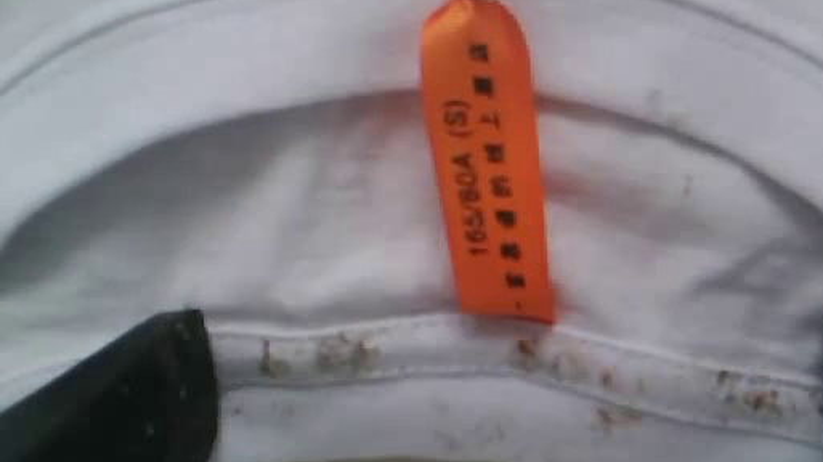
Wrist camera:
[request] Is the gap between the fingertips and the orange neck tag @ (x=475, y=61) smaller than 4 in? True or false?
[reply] true
